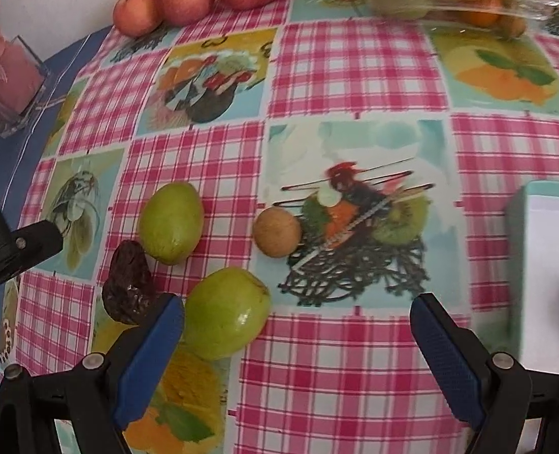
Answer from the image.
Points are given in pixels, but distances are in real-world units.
(1) How far is pixel (249, 218) located from pixel (521, 293)? Round it.
Solution: Approximately 16 cm.
(2) Tell me the distance between pixel (473, 110) and pixel (398, 257). Round it.
Solution: Approximately 11 cm.
(3) Determine the distance from pixel (251, 1) to pixel (148, 246). Round it.
Solution: Approximately 26 cm.
(4) Find the depth of pixel (148, 246). Round it.
Solution: Approximately 17 cm.
(5) Is pixel (343, 264) less than 8 cm out from the lens? Yes or no?
Solution: No.
(6) Tell me which of pixel (521, 293) and pixel (473, 110) sits nearer to the lens.
Solution: Pixel (521, 293).
(7) Depth of pixel (249, 218) from the viewer? Round it.
Solution: Approximately 19 cm.
(8) In this picture, how far from the camera is pixel (251, 1)? Round it.
Solution: Approximately 26 cm.
